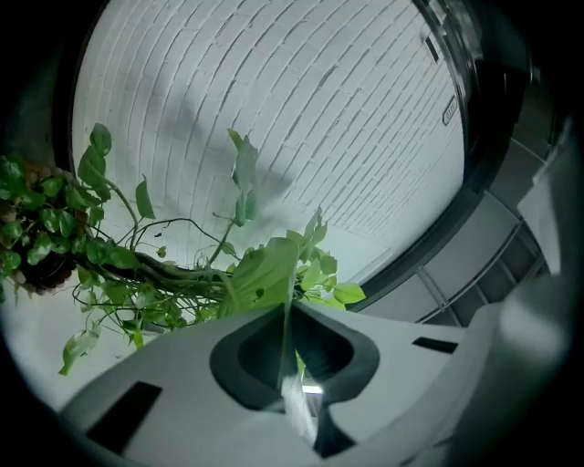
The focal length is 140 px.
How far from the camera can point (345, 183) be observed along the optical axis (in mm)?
700

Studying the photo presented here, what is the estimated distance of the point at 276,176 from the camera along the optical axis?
58.4 cm

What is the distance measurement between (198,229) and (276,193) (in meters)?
0.46

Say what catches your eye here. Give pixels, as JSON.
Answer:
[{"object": "leaf", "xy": [269, 275]}]

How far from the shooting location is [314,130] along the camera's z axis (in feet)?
1.58

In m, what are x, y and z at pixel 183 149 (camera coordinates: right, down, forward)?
(-0.407, -0.318, 0.405)

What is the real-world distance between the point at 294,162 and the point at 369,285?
2.52 meters

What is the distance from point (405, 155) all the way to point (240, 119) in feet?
3.06

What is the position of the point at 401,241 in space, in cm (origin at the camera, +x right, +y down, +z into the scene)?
(139.3, 12.1, 145.5)

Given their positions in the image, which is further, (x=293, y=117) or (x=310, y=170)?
(x=310, y=170)

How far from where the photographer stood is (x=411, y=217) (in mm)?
1156

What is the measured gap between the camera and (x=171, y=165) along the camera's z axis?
0.42 meters

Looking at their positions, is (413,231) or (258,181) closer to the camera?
(258,181)

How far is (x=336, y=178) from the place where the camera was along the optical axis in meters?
0.66

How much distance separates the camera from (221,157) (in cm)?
47.5

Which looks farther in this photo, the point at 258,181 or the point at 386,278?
the point at 386,278

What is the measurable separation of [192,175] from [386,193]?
44.74 inches

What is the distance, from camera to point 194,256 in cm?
78.8
